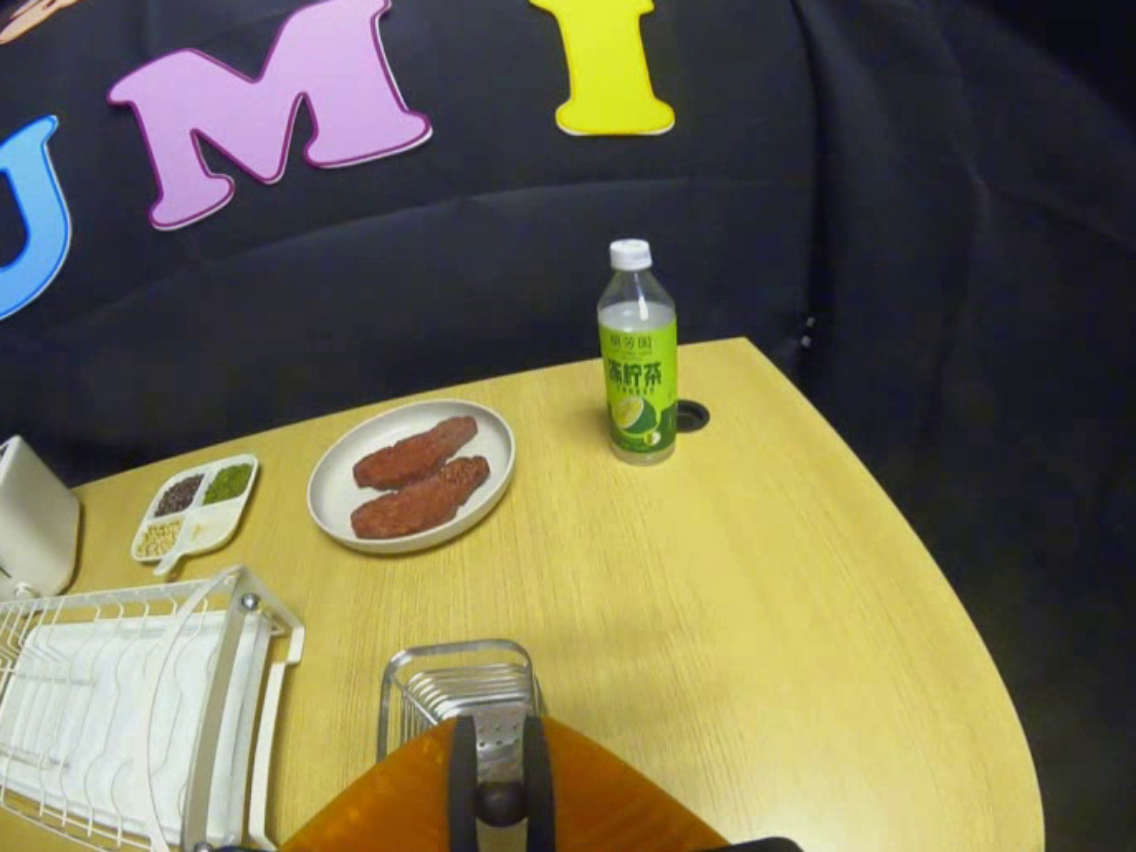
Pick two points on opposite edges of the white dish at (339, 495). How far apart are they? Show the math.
Actual span ≈ 20.5 cm
Edges: (313, 515), (512, 440)
Apparent span = √((512 - 313)² + (515 - 440)²) = 213 px
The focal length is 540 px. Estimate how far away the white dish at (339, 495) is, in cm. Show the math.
Depth = focal length × actual span / apparent span = 540 × 20.5 / 213 = 52.0 cm
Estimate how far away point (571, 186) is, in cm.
54.8
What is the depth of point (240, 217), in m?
0.497
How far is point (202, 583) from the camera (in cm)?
35.2
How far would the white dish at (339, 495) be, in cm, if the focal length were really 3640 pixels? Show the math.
Depth = focal length × actual span / apparent span = 3640 × 20.5 / 213 = 350.3 cm
